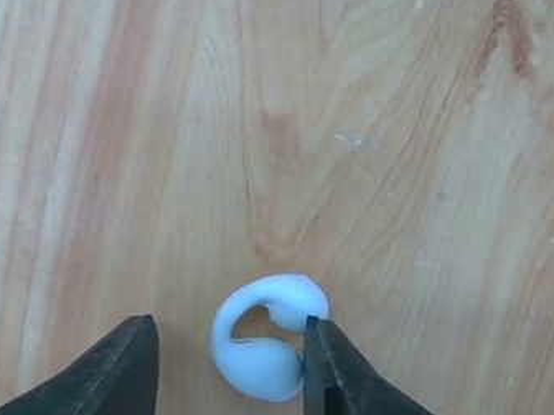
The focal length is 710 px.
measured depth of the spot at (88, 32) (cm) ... 15
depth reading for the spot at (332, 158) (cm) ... 15
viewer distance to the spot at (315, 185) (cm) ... 15
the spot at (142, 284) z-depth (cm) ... 15
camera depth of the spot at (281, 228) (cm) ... 16
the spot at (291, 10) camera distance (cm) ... 15
